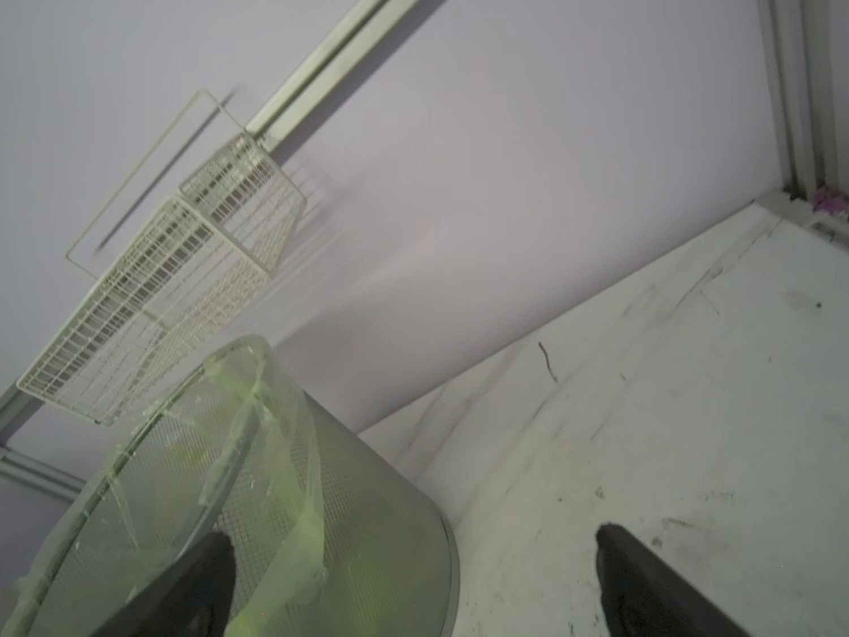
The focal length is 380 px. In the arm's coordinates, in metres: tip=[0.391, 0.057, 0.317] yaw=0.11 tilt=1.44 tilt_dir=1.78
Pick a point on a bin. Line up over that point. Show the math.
Bin: at (285, 529)
Spot straight below the gripper: below the image
Offset right in the image ≈ -0.142 m
Offset up in the image ≈ 0.074 m
Image right, in the arm's axes = (cos(yaw), sin(yaw)) = (cos(0.11), sin(0.11)) = (0.994, 0.110)
Image up, in the arm's axes = (-sin(yaw), cos(yaw)) = (-0.110, 0.994)
Move = offset right × image right + offset up × image up = -0.142 × (0.994, 0.110) + 0.074 × (-0.110, 0.994) = (-0.149, 0.058) m
New position = tip + move = (0.391, 0.057) + (-0.149, 0.058) = (0.242, 0.115) m
Distance to move = √((-0.149)² + 0.058²) = 0.160 m
Lined up already (within 0.02 m)? 0.160 ≥ 0.02, so no
